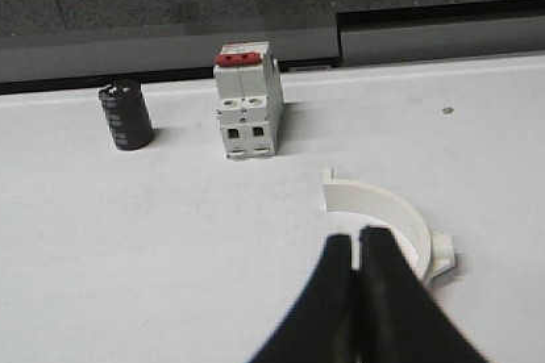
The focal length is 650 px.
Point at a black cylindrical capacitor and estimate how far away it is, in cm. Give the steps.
Position in the image: (124, 105)
Endpoints: (116, 82), (138, 148)
Span in pixels = sqrt((138 - 116)**2 + (148 - 82)**2) = 70 px
True span ~ 5.2 cm
Distance from the camera = focal length * true span / span in pixels = 650 * 5.2 / 70 = 48.3 cm
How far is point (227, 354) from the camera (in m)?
0.320
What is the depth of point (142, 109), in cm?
49.3
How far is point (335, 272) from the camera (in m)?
0.096
